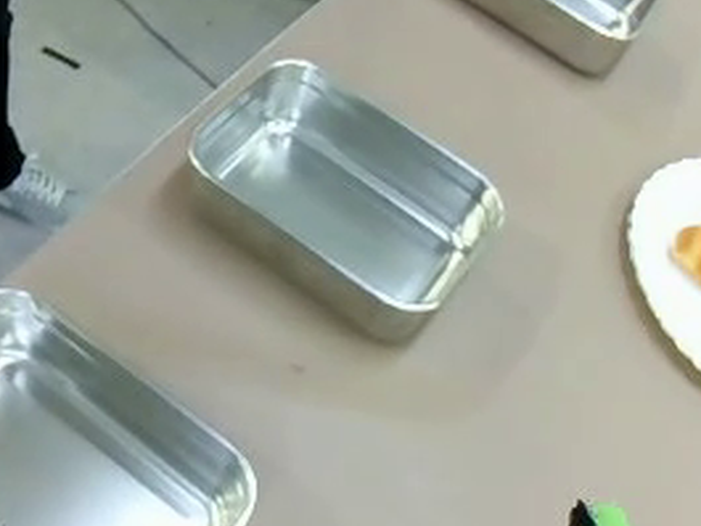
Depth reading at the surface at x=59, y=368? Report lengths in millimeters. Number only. 497
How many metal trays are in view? Three, two partly cut off.
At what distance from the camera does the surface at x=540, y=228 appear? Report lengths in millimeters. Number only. 686
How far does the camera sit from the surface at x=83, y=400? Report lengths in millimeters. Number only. 499
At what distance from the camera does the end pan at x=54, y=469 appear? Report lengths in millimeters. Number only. 490
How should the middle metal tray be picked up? Grip it by the rim.
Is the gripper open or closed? It can't be told, because too little of the gripper is in view.
